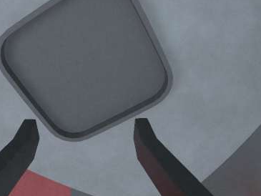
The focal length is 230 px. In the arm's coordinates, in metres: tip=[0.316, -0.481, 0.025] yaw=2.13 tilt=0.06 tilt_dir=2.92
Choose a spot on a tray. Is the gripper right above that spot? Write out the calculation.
Tray: pixel (86, 59)
Going straight down, the gripper lands at: (85, 68)
Error right in the picture ≈ 0.000 m
Error up in the picture ≈ 0.008 m
Picture right, in the arm's axes = (cos(yaw), sin(yaw)) = (cos(2.13), sin(2.13)) = (-0.531, 0.848)
Picture up, in the arm's axes = (-sin(yaw), cos(yaw)) = (-0.848, -0.531)
Move = error right · picture right + error up · picture up = 0.000 · (-0.531, 0.848) + 0.008 · (-0.848, -0.531) = (-0.007, -0.004) m
Goal = tip + move = (0.316, -0.481) + (-0.007, -0.004) = (0.309, -0.485) m
Distance to move = √((-0.007)² + (-0.004)²) = 0.008 m
Lined up (within 0.02 m)? 0.008 < 0.02, so yes
